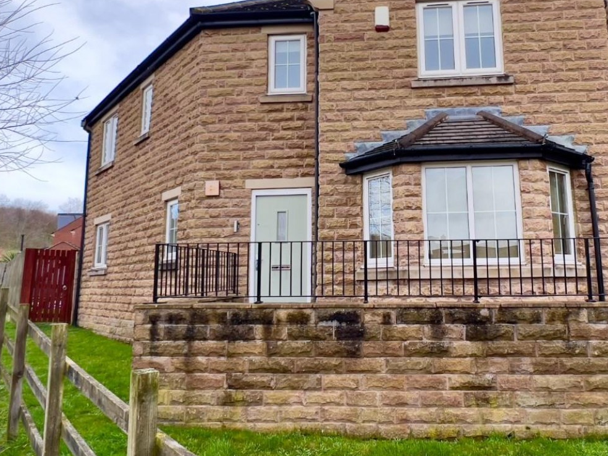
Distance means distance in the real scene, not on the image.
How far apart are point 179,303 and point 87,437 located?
1743 mm

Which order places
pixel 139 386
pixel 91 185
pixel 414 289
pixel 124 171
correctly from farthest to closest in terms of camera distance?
pixel 91 185 > pixel 124 171 > pixel 414 289 > pixel 139 386

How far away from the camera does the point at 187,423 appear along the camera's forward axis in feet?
21.4

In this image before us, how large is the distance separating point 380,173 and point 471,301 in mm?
3040

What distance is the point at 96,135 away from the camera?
56.9ft

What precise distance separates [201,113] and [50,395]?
7592mm

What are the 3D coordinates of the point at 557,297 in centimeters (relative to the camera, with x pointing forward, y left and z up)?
(717, -383, -105)

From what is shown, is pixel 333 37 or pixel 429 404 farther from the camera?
pixel 333 37

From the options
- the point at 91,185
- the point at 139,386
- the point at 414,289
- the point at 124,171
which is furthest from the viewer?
the point at 91,185

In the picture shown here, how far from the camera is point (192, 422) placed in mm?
6510

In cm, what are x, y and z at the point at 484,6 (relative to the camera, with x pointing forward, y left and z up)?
(859, -333, 409)

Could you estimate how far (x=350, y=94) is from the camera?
29.1 ft

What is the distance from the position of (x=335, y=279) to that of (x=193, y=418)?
123 inches

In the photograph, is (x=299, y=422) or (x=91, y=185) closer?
(x=299, y=422)

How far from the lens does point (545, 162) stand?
24.7 ft

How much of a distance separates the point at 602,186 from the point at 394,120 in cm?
372

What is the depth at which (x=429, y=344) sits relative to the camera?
594cm

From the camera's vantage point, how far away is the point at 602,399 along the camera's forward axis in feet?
18.1

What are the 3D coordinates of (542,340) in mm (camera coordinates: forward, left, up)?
(5667, -2828, -1335)

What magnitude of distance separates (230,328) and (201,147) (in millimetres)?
5134

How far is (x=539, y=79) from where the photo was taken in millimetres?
8194

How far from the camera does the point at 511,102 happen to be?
8266 mm
